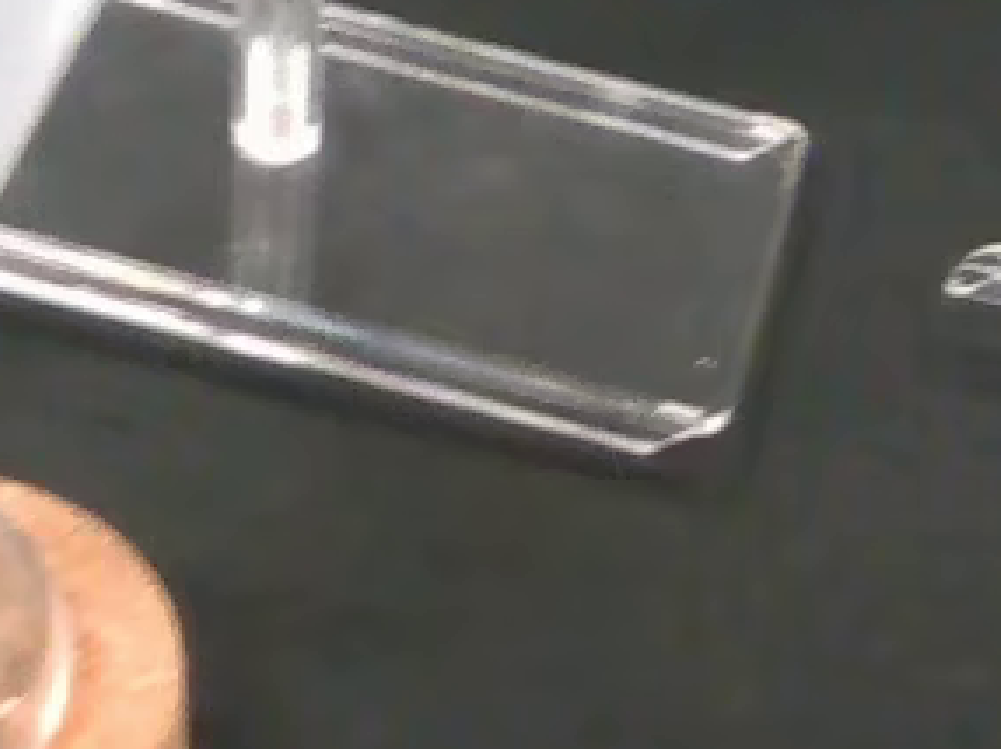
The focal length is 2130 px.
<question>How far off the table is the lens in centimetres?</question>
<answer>The camera is 27.2 centimeters above the table.</answer>
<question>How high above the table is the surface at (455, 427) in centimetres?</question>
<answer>The surface at (455, 427) is 0.0 centimeters above the table.</answer>
